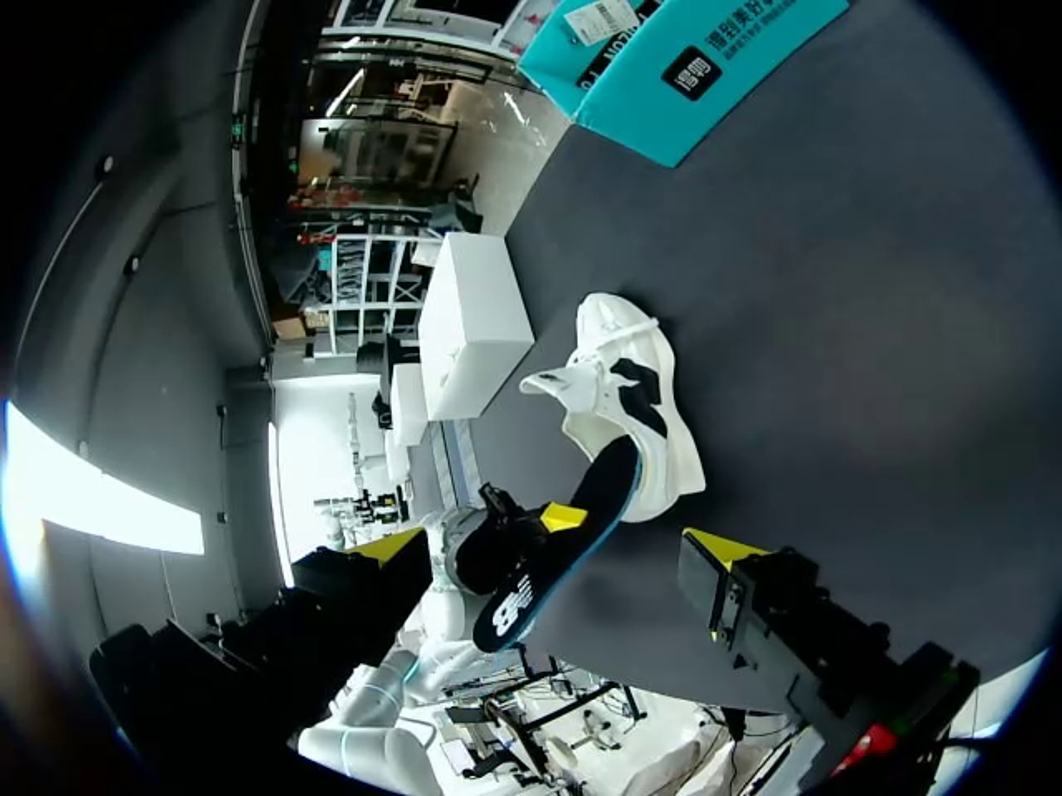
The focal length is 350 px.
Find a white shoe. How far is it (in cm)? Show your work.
Pixel: (614, 388)
Edges: (578, 342), (696, 491)
Apparent size = √((696 − 578)² + (491 − 342)²) = 190 px
Real size ≈ 21.6 cm
Depth = focal length × real size ÷ apparent size = 350 × 21.6 ÷ 190 = 39.8 cm
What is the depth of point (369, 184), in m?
2.625
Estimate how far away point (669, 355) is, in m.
0.384
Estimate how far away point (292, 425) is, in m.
3.858
